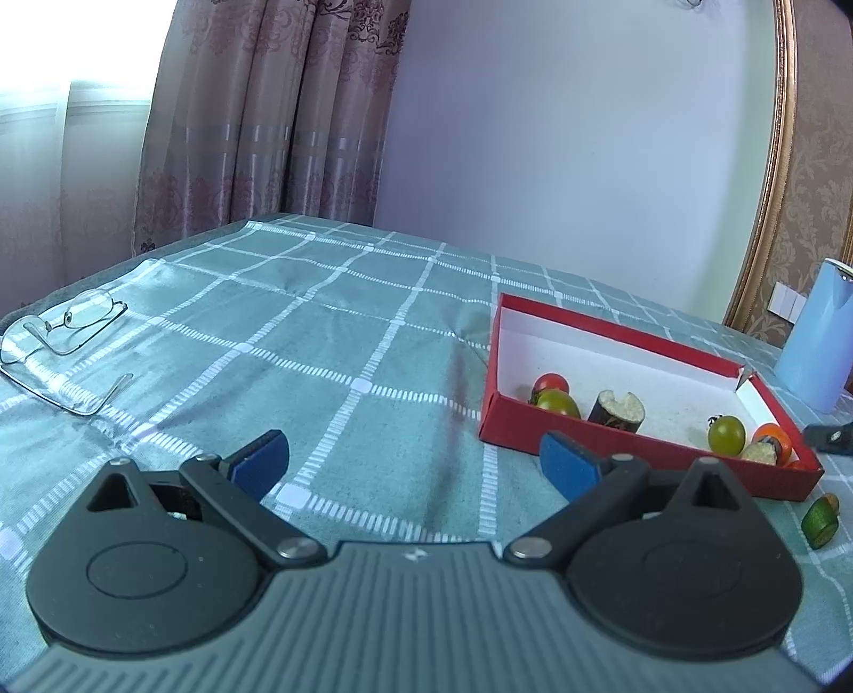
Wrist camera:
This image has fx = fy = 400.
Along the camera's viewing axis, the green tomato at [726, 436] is 23.3 cm out.
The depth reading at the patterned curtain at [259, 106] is 72.4 cm.
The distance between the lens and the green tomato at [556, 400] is 22.5 cm.
